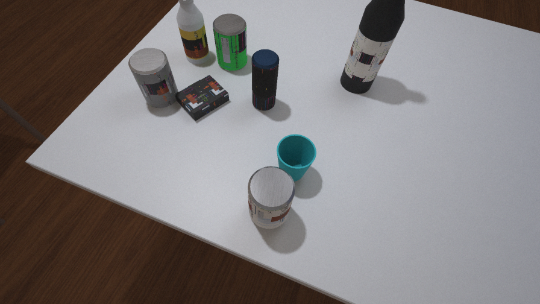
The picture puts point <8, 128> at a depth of 1469 millimetres.
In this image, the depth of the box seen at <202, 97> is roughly 636 millimetres.
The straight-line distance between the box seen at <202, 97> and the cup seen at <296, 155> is 244 millimetres.
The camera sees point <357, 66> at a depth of 634 millimetres.
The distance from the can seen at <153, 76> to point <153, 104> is 86 millimetres.
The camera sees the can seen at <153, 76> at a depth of 566 millimetres.
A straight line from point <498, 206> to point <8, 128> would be 2001 millimetres long.
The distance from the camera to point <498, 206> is 566 millimetres.
